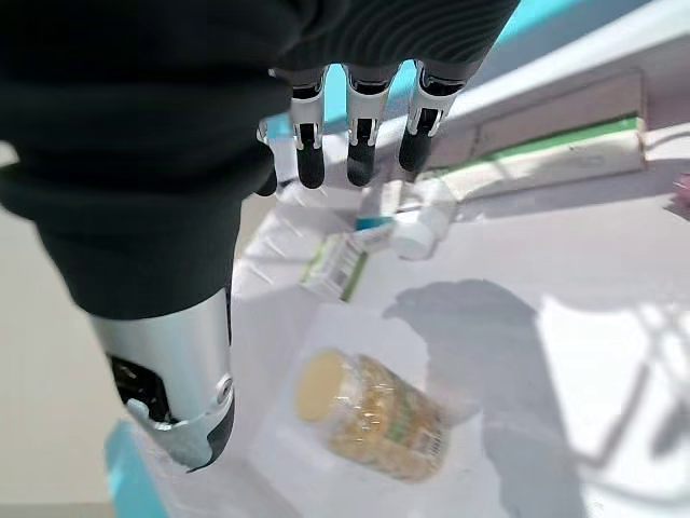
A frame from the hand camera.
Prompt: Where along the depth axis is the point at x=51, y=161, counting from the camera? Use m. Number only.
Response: 0.047

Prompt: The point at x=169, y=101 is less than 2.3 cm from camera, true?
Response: No

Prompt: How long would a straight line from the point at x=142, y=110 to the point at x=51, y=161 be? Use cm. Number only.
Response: 1.7

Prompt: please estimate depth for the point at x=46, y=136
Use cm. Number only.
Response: 4.4

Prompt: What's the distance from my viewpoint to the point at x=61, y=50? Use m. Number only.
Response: 0.039

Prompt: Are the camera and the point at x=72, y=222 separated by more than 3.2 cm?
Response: Yes

